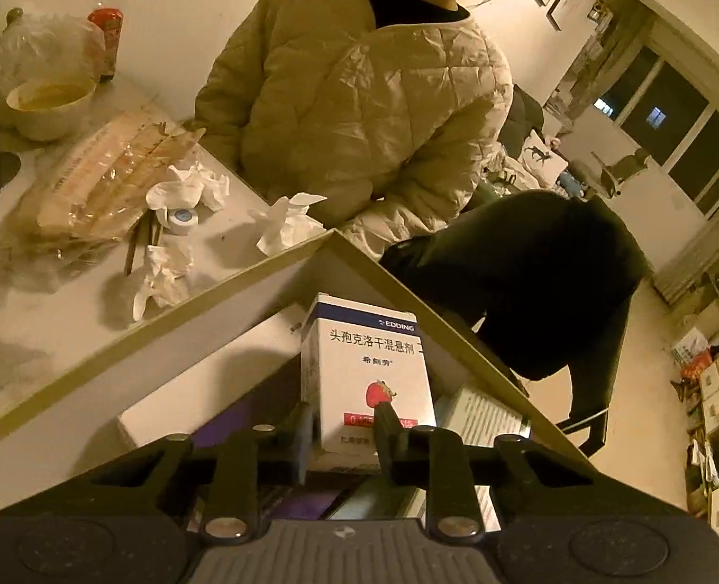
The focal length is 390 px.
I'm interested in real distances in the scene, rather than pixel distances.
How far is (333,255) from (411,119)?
34.5 cm

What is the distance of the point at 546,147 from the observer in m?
2.569

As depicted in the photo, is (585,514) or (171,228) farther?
(171,228)

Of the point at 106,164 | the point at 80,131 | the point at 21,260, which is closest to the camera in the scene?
the point at 21,260

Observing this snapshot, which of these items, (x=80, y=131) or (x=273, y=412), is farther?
(x=80, y=131)

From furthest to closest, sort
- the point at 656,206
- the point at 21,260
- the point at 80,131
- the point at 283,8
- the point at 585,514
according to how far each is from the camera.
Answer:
1. the point at 656,206
2. the point at 283,8
3. the point at 80,131
4. the point at 21,260
5. the point at 585,514

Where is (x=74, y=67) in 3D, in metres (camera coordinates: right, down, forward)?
(-0.369, -0.307, 0.357)

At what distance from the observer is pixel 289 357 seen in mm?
227

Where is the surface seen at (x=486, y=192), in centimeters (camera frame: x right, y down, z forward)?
(34.4, -27.3, 101.4)

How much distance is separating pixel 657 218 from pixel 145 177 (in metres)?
4.595

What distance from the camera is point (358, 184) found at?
58.0 centimetres

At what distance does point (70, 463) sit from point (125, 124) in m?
0.355

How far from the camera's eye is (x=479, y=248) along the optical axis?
0.760 metres

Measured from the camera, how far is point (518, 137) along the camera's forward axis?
2.286m

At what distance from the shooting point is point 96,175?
0.964 feet

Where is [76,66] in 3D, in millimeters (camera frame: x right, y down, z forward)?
(-368, -309, 359)

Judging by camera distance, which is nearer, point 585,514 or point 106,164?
point 585,514

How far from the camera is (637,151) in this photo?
316.8cm

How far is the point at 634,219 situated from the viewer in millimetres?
3454

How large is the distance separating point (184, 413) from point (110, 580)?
5.99 inches

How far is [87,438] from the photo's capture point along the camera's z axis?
0.153 m

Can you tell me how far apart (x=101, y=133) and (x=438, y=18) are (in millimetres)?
455

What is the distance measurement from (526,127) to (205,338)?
2.848 metres
